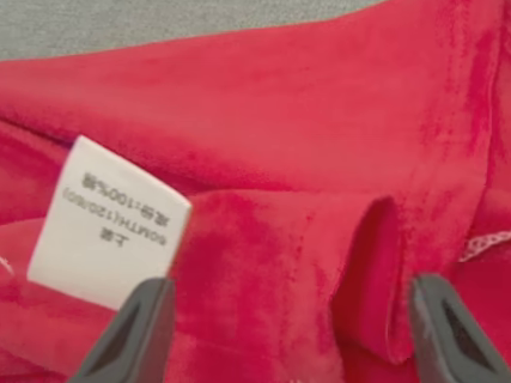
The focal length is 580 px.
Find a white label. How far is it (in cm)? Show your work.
Position in the image: (116, 217)
Edges: (86, 300), (135, 165)
Size in pixels = √((135 - 86)² + (300 - 165)²) = 144 px
True size ≈ 3.0 cm
Depth = focal length · true size / size in pixels = 580 · 3.0 / 144 = 12.1 cm
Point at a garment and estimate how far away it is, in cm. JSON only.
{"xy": [393, 141], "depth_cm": 16.8}
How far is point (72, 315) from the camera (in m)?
0.117
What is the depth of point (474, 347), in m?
0.090
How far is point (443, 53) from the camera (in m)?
0.181
